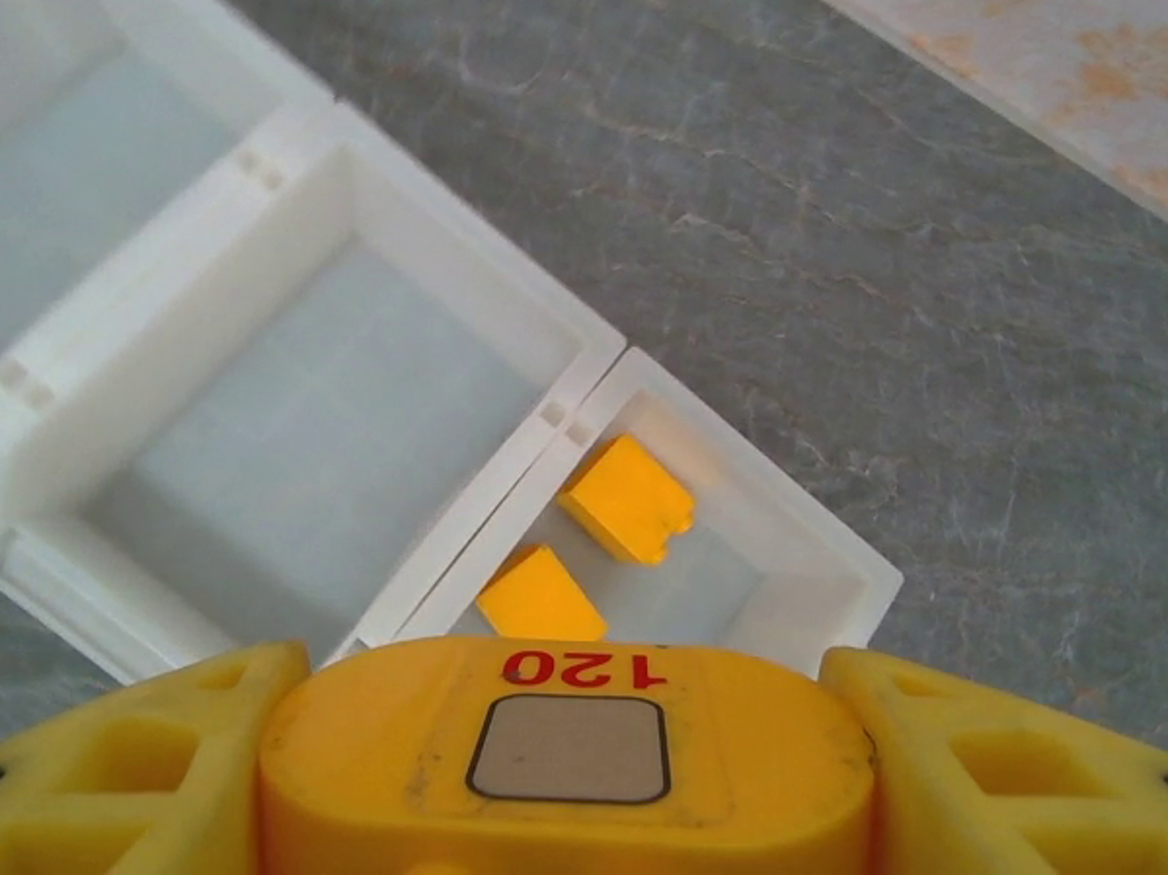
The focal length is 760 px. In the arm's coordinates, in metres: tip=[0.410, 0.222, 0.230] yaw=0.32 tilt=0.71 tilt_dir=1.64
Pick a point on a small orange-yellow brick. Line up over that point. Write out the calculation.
Small orange-yellow brick: at (533, 601)
Spot straight below the gripper: (580, 687)
Gap right in the picture ~ 0.021 m, after correcting for the viewing angle (in raw pixels, the point is left of the landing spot)
Gap up in the picture ~ 0.005 m
Picture right, in the arm's axes = (cos(yaw), sin(yaw)) = (cos(0.32), sin(0.32)) = (0.949, 0.315)
Picture up, in the arm's axes = (-sin(yaw), cos(yaw)) = (-0.315, 0.949)
Move = gap right * picture right + gap up * picture up = 0.021 * (0.949, 0.315) + 0.005 * (-0.315, 0.949) = (0.018, 0.011) m
Goal = tip + move = (0.410, 0.222) + (0.018, 0.011) = (0.428, 0.233) m
Length of the move = sqrt(0.018**2 + 0.011**2) = 0.021 m
Lined up before moving (within 0.02 m)? 0.021 >= 0.02, so no
